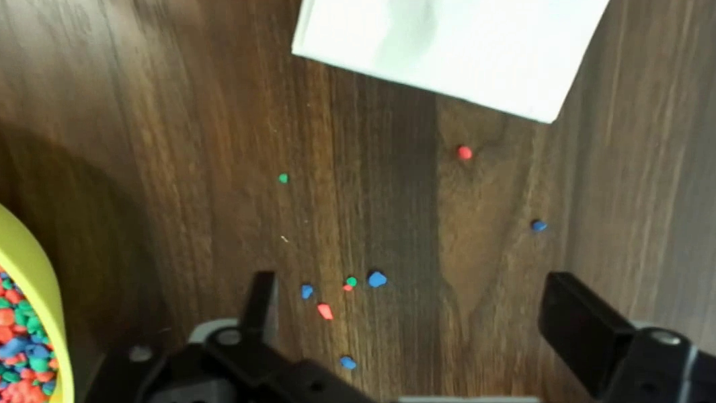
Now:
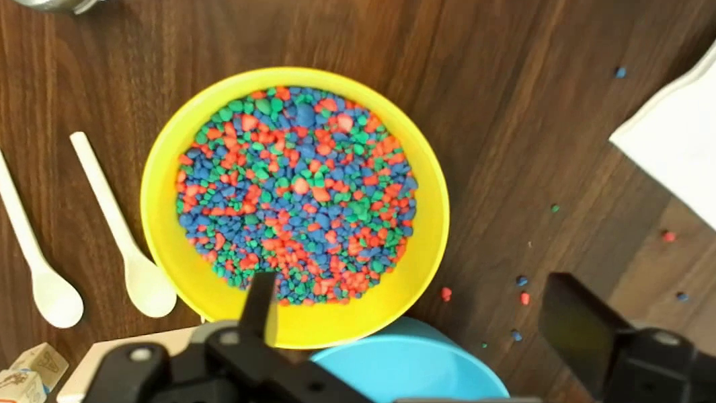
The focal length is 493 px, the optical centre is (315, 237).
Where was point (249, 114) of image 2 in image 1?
out of view
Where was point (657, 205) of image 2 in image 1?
[422, 116]
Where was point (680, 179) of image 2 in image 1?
[429, 68]
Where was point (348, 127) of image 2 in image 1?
out of view
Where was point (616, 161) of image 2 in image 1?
[325, 80]
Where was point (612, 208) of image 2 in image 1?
[364, 146]
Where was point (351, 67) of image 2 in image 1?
out of view
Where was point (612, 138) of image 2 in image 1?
[295, 50]
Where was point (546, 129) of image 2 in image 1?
[197, 74]
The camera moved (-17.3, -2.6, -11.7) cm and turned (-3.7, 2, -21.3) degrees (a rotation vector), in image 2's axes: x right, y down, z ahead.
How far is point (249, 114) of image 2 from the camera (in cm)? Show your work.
Same point in image 1: out of view, so can't triangulate
Estimated depth ≈ 27.7 cm
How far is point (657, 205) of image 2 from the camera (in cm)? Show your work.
Same point in image 1: (422, 116)
Lens distortion: small
Corrected for the turn = (422, 116) rotated by (3.7, -2, 21.3) degrees = (449, 128)
Disparity in x = 449 - 657 = -208 px
Pixels from centre = 449 - 315 = 134 px
Depth = (focal length * move right - pixels from centre * move ahead) / disparity = (493 * (-17.3) - 134 * (-11.7)) / (-208) = (-8528.9 - (-1567.8)) / (-208) = -6961.1 / (-208) = 33.5 cm
